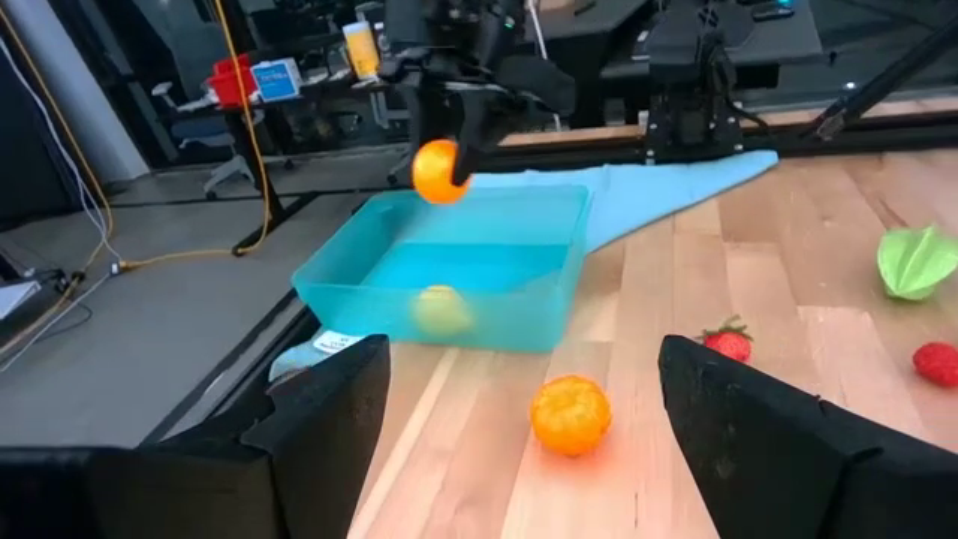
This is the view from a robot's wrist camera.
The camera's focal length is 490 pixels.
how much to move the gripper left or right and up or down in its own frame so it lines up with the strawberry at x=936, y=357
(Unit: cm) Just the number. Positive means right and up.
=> (27.3, -9.6)
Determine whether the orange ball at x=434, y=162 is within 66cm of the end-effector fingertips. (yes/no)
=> yes
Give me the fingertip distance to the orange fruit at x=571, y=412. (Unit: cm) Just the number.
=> 20.3
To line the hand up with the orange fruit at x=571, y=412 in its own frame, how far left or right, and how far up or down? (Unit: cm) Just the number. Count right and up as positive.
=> (4.3, -12.5)
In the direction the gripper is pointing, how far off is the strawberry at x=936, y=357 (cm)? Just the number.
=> 17.0
